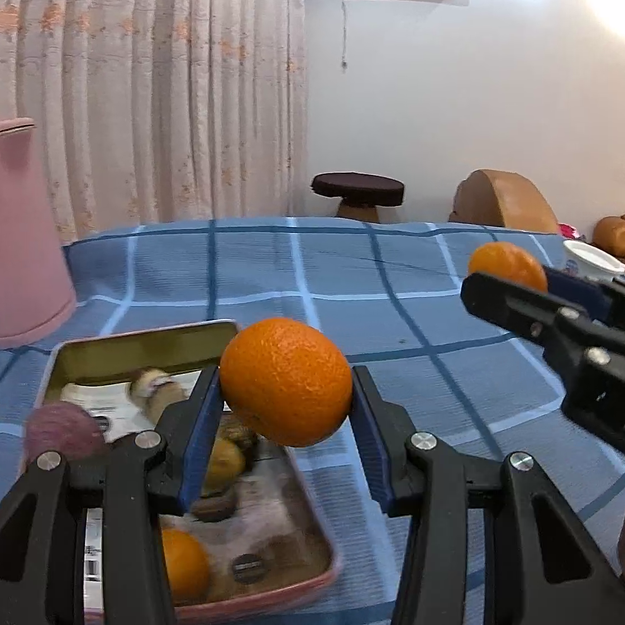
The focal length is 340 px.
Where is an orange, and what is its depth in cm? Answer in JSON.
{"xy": [286, 381], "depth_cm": 9.7}
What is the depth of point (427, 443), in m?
0.073
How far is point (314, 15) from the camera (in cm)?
203.0
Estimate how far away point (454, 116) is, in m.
2.048
